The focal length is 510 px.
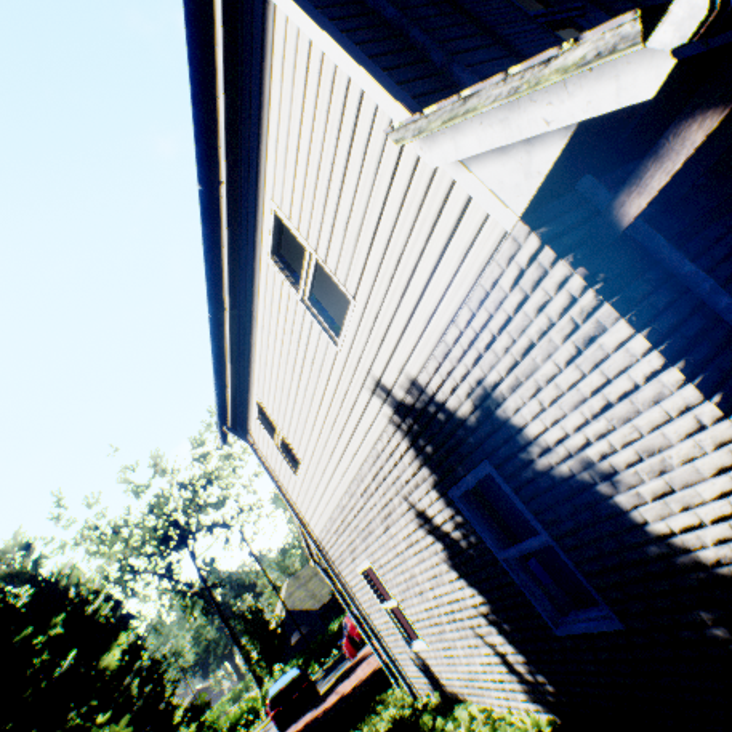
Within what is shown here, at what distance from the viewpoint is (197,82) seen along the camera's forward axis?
4.62 metres

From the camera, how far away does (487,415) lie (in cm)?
421

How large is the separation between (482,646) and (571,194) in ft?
18.6

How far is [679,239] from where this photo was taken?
10.6ft

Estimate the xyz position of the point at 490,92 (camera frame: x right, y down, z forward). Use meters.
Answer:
(0.64, -1.40, 2.49)

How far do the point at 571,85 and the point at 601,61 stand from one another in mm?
236

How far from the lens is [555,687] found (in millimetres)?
5564

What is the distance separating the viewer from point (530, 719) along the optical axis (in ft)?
20.5

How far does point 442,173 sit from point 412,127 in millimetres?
391

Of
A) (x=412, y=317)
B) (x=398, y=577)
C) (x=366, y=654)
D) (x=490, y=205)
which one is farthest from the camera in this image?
(x=366, y=654)

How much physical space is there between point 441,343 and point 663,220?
1836 millimetres

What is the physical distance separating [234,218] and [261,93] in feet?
6.82

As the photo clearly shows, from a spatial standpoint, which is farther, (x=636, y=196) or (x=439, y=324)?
(x=439, y=324)

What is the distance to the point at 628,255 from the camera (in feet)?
9.68

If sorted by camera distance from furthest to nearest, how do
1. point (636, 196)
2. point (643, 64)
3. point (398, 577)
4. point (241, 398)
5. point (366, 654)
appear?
point (366, 654) → point (241, 398) → point (398, 577) → point (636, 196) → point (643, 64)

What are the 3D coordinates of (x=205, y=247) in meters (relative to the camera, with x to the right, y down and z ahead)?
(-2.10, -1.57, 6.67)

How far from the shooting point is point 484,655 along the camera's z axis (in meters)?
6.72

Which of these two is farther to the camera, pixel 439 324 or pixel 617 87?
pixel 439 324

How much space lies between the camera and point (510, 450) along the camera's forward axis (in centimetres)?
419

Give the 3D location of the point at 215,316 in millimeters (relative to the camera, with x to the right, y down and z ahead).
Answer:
(-2351, -797, 8051)

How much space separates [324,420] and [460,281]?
4205 millimetres

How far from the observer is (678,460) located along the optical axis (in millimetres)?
2937

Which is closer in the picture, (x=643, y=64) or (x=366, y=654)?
(x=643, y=64)
